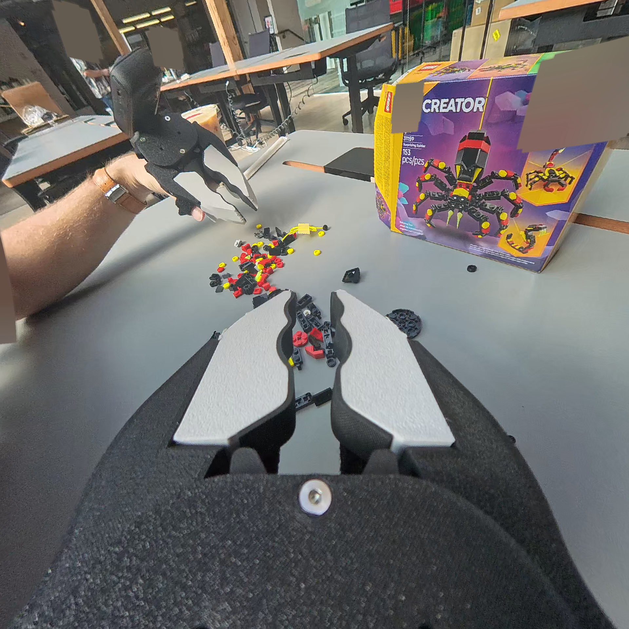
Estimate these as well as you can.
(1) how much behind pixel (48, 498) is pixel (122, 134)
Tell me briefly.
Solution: Something like 42 inches.
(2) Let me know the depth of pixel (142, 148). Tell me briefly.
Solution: About 12 inches from the camera.
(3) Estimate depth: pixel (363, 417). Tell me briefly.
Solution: Roughly 3 inches.
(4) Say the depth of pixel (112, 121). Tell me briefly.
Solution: 76 inches.
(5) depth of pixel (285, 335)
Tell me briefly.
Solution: Approximately 4 inches.
